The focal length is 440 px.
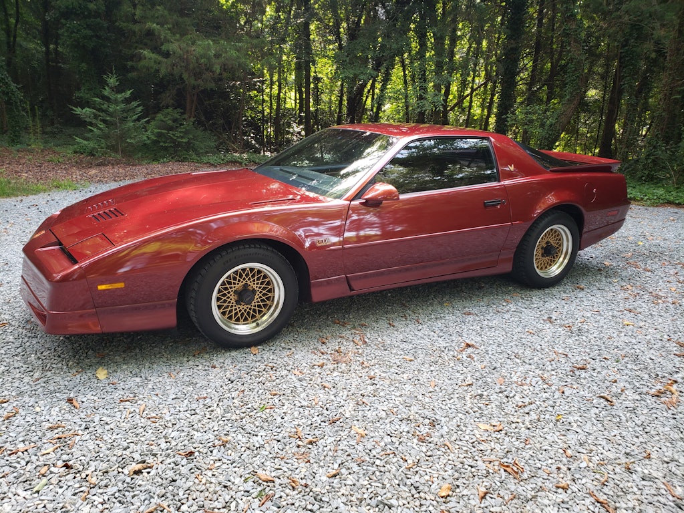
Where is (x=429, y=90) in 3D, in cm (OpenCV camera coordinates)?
(250, -473, 1243)

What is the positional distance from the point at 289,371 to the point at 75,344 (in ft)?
4.60

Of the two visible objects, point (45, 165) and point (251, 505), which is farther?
point (45, 165)

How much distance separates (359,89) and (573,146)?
8346 mm

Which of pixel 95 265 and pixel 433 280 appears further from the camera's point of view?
pixel 433 280

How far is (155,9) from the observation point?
12141mm

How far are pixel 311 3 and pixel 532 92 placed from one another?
24.3 ft

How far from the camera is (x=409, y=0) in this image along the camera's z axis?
1277 centimetres

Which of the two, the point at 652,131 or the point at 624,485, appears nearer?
the point at 624,485

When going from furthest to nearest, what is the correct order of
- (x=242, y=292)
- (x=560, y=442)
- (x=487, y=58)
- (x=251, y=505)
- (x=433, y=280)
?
(x=487, y=58), (x=433, y=280), (x=242, y=292), (x=560, y=442), (x=251, y=505)

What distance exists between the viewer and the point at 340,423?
224 cm

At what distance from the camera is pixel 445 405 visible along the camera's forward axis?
7.88ft

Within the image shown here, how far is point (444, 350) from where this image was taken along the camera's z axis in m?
2.96

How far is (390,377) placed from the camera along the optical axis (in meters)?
2.63

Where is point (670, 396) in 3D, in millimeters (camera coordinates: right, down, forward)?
(1918, 817, 2549)

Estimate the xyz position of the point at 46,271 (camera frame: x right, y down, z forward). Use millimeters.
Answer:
(-1590, 81, 2348)

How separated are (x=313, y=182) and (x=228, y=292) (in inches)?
40.8

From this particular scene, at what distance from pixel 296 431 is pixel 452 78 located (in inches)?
471

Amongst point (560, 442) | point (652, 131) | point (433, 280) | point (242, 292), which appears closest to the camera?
point (560, 442)

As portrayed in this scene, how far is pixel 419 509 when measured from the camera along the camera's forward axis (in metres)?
1.76

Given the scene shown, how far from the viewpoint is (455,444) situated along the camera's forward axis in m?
2.12

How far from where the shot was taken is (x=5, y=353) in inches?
106

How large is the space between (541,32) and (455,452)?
1440cm
